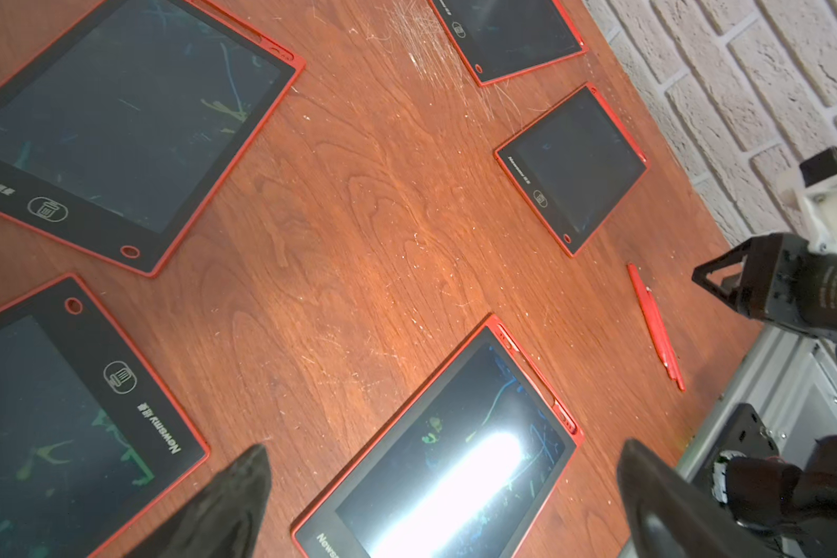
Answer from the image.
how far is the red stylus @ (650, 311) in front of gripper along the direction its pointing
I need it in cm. 28.1
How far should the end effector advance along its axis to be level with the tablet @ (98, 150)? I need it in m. 0.195
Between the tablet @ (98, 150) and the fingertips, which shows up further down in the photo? the fingertips
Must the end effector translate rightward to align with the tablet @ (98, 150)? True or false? false
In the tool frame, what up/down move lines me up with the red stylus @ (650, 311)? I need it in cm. down 16.1
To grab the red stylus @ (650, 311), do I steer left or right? right
